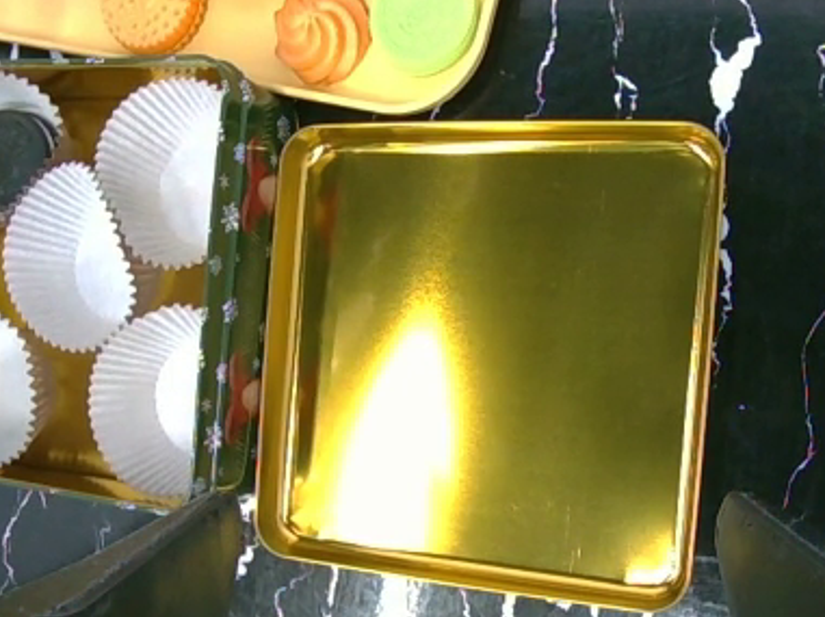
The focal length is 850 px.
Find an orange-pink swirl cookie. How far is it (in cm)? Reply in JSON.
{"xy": [325, 18], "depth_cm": 33.2}
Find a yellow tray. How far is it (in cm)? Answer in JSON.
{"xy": [492, 289], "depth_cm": 32.9}
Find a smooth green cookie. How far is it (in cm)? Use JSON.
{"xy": [425, 11], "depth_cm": 32.4}
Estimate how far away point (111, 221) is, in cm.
33.5
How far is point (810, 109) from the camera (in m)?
0.30
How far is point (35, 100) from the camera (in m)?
0.35
